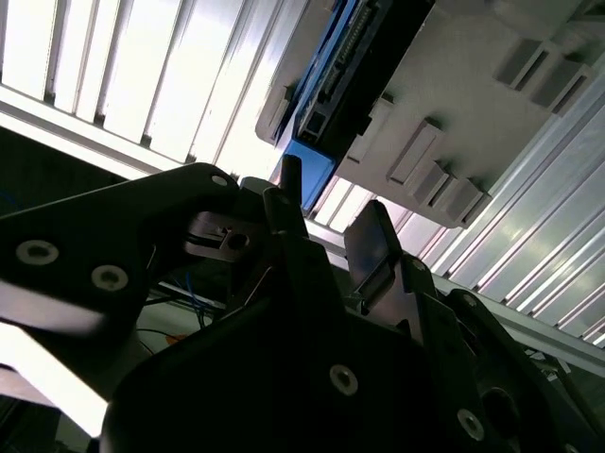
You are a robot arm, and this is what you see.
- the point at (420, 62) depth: 28 cm
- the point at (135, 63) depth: 29 cm
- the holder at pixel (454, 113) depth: 30 cm
